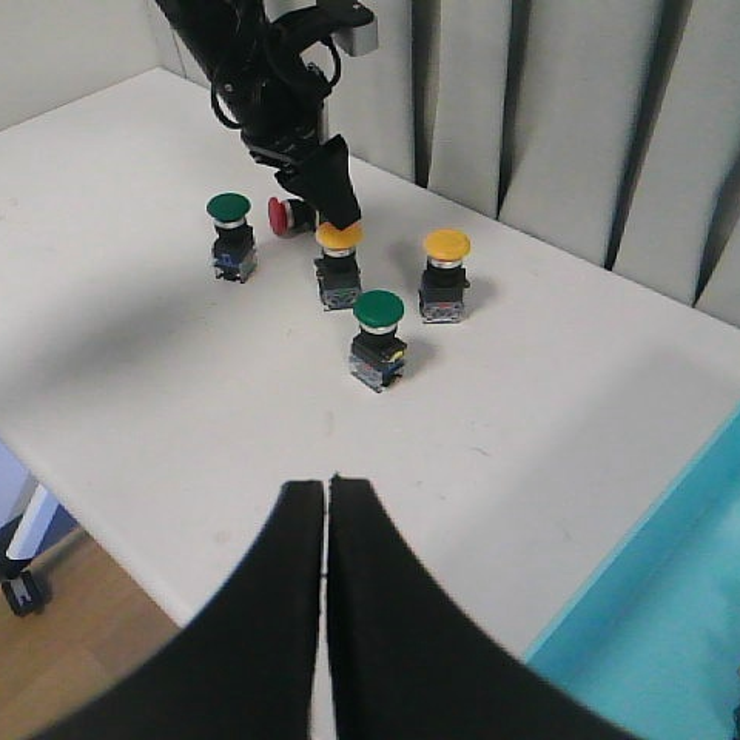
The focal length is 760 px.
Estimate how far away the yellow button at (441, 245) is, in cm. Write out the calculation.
Actual span ≈ 3.6 cm
Endpoints: (424, 245), (469, 245)
Apparent span = 469 − 424 = 45 px
Distance from the camera = focal length × actual span / apparent span = 760 × 3.6 / 45 = 60.8 cm
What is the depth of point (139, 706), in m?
0.059
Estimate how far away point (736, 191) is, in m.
0.591
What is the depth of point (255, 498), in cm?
54.1
